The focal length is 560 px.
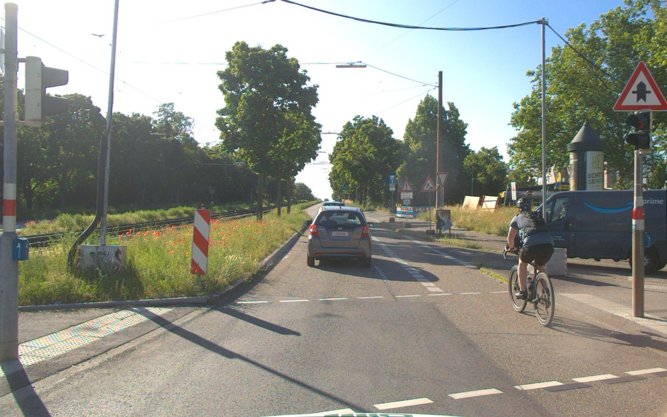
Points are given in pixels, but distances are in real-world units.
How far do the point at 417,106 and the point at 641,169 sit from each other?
2791cm

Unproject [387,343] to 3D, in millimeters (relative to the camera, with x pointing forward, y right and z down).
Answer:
(6521, 567, 1531)

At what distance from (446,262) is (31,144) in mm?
44481

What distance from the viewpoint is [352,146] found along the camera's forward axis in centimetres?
7747

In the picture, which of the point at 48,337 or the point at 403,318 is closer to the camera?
the point at 48,337

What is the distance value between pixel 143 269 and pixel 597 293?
28.2ft

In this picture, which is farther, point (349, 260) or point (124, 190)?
point (124, 190)

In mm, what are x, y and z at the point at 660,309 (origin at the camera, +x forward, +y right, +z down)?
(9164, 5259, 1630)

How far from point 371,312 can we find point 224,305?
7.45 feet

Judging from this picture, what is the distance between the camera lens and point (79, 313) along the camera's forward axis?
300 inches

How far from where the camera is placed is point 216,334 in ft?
22.7

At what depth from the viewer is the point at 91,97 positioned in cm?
6100

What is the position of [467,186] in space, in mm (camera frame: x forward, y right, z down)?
(64978, 14932, -2100)

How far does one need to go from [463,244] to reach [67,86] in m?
20.0

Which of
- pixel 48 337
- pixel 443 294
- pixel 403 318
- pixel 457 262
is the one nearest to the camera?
pixel 48 337

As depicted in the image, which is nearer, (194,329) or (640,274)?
(194,329)

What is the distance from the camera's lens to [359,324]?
7584 mm

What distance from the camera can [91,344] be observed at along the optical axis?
6241 millimetres

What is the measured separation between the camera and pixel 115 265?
941cm

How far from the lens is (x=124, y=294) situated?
852 centimetres

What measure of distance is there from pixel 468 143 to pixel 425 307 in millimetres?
62000

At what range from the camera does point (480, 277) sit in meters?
13.3

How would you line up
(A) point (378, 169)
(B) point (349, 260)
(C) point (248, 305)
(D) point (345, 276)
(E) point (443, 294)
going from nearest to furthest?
(C) point (248, 305) → (E) point (443, 294) → (D) point (345, 276) → (B) point (349, 260) → (A) point (378, 169)
